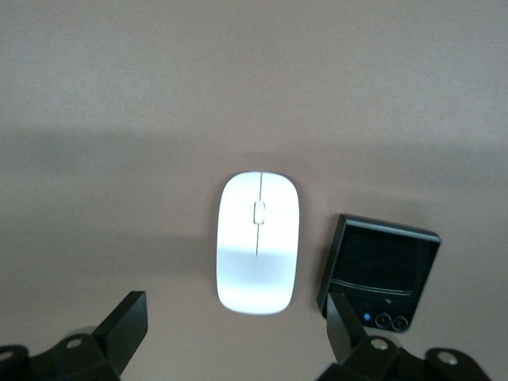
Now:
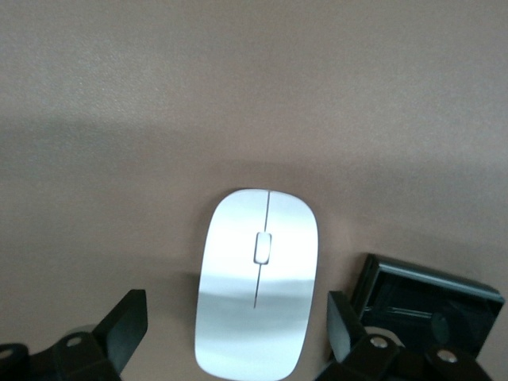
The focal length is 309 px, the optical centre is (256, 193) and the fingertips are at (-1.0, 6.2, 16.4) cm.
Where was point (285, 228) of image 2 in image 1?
[275, 199]
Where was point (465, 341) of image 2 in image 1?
[414, 274]
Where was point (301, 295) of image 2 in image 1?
[288, 245]
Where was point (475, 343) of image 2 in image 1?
[421, 274]
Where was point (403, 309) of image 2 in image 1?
[366, 252]
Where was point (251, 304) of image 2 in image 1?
[254, 255]
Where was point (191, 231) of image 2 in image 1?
[207, 207]
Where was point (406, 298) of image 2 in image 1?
[368, 243]
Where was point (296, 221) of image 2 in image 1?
[283, 193]
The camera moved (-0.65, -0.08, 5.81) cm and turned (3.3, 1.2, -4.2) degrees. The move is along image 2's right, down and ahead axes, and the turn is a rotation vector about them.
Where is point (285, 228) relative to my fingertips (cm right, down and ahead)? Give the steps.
Match in image 1: (275, 199)
Lens distortion: small
With the camera's turn undone = (275, 199) rotated by (-3.3, -1.2, 4.2) degrees = (267, 218)
Shift in x = 267 - 285 = -18 px
Pixels from centre = 267 - 256 = 11 px
Depth = (focal length * move right - pixels from centre * move ahead) / shift = (309 * (-0.65) - 11 * 5.81) / (-18) = (-200.85 - 63.91) / (-18) = -264.76 / (-18) = 14.7 cm
Right of the camera = (x - centre x) * depth / focal length = (285 - 256) * 14.7 / 309 = 1.4 cm
Down from the camera = (y - centre y) * depth / focal length = (228 - 193) * 14.7 / 309 = 1.7 cm
From the fingertips = (right, down, depth) - fingertips = (1.4, 1.7, 14.7) - (-1.0, 6.2, 16.4) = (2.4, -4.5, -1.7) cm
If I closed now, would that point be between the fingertips? no
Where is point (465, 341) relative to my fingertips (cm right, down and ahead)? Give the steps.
Match in image 1: (414, 274)
Lens distortion: small
With the camera's turn undone = (414, 274) rotated by (-3.3, -1.2, 4.2) degrees = (402, 304)
Shift in x = 402 - 465 = -63 px
Pixels from centre = 402 - 256 = 146 px
Depth = (focal length * move right - pixels from centre * move ahead) / shift = (309 * (-0.65) - 146 * 5.81) / (-63) = (-200.85 - 848.26) / (-63) = -1049.11 / (-63) = 16.7 cm
Right of the camera = (x - centre x) * depth / focal length = (465 - 256) * 16.7 / 309 = 11.3 cm
Down from the camera = (y - centre y) * depth / focal length = (341 - 193) * 16.7 / 309 = 8.0 cm
From the fingertips = (right, down, depth) - fingertips = (11.3, 8.0, 16.7) - (-1.0, 6.2, 16.4) = (12.3, 1.8, 0.3) cm
If I closed now, would that point be between the fingertips? no
